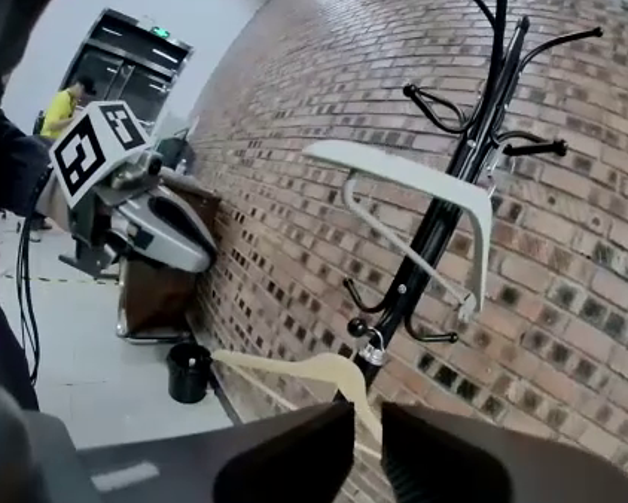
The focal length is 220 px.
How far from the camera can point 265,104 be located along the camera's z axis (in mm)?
1401

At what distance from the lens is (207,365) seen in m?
1.132

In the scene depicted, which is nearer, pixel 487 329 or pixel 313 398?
pixel 487 329

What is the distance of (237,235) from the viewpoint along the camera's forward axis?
124.4 cm

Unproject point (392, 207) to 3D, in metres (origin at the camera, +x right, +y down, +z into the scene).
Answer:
(0.217, -0.130, 0.618)

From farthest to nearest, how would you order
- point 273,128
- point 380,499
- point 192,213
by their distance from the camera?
point 273,128
point 380,499
point 192,213

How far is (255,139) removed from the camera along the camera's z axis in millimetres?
1362

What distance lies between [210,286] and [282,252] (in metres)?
0.747

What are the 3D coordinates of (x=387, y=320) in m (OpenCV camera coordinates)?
(0.114, 0.108, 0.328)

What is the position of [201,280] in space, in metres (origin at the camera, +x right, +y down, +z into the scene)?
(-0.787, 0.181, 1.547)

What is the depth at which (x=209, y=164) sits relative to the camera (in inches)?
76.20

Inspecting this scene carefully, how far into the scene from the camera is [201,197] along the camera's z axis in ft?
3.900

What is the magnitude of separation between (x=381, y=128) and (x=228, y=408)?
58.43 inches

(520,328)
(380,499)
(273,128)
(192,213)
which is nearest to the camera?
(192,213)

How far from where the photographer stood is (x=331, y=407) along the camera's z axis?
87 mm

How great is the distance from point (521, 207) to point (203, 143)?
8.969ft

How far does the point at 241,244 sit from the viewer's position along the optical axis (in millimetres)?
1192

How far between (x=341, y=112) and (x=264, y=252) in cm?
66.5

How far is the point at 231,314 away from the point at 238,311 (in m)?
0.082

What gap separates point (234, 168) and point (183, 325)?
107.5cm

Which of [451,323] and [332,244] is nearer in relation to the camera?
[451,323]

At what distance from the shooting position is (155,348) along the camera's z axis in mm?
1334
